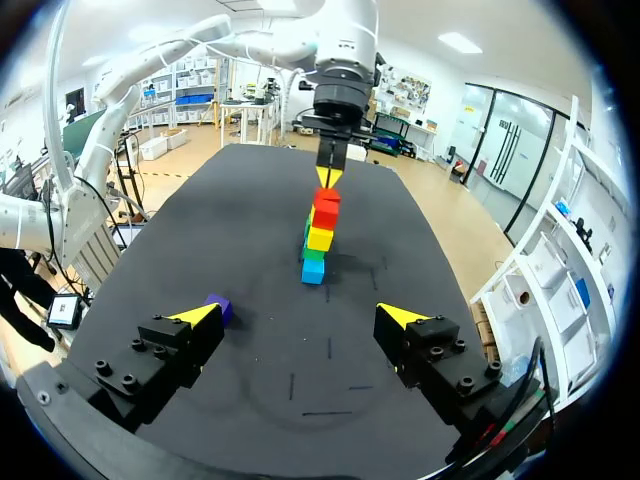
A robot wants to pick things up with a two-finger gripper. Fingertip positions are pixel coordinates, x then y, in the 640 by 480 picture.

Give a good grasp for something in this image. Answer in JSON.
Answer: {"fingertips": [[305, 213], [342, 219]]}

